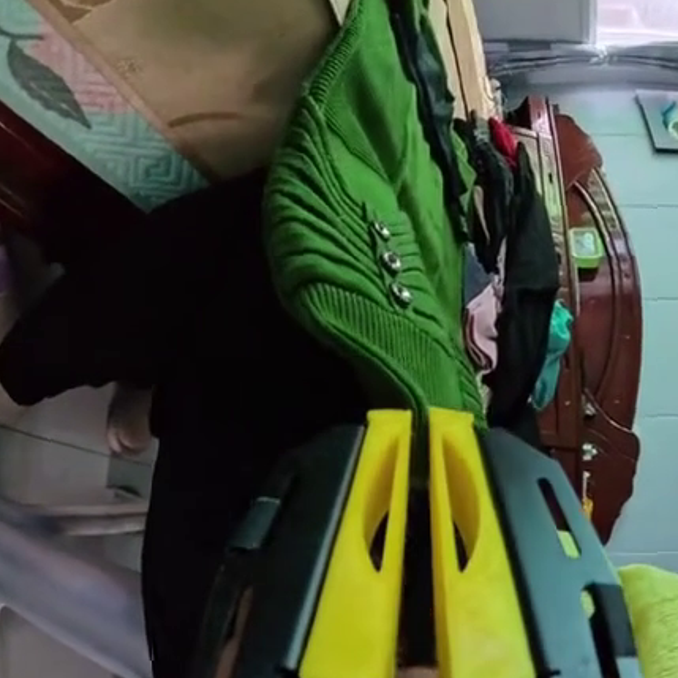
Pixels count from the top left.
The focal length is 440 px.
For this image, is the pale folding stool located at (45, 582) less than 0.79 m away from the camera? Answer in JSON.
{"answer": true}

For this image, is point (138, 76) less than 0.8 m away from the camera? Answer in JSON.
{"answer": true}

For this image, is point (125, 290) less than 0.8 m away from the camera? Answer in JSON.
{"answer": true}

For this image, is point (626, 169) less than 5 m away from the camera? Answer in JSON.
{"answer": true}

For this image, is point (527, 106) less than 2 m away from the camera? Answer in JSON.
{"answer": false}

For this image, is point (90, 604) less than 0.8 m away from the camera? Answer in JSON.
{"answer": true}

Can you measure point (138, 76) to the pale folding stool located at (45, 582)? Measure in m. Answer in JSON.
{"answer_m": 0.463}

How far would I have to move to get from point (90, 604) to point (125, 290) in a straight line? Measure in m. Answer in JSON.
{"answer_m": 0.299}

